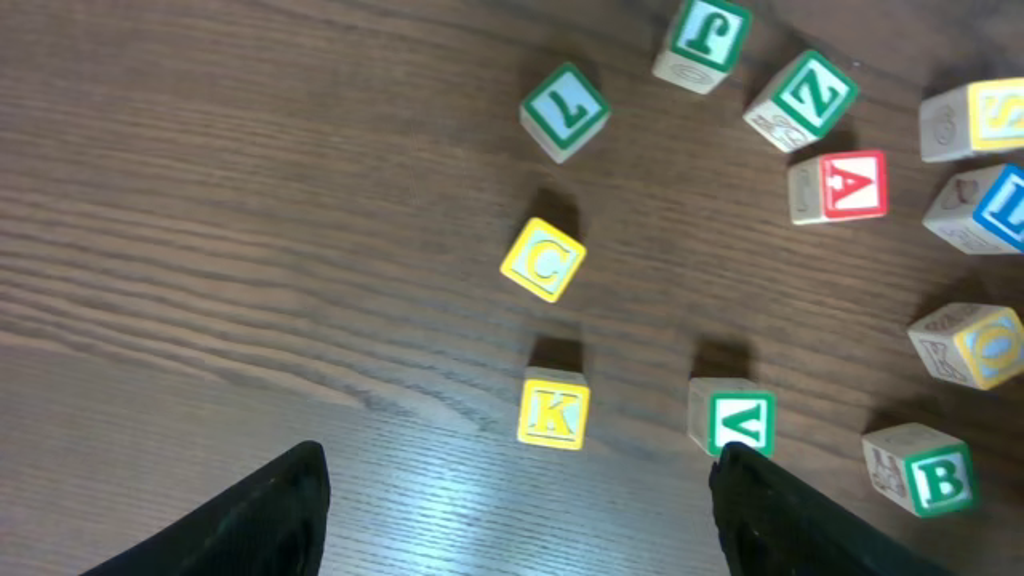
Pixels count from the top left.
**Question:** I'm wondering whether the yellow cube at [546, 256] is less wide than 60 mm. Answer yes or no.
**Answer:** yes

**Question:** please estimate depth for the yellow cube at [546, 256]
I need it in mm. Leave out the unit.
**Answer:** 236

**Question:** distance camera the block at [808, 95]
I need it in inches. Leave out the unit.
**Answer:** 9.1

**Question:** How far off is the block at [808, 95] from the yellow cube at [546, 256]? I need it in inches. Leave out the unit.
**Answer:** 5.4

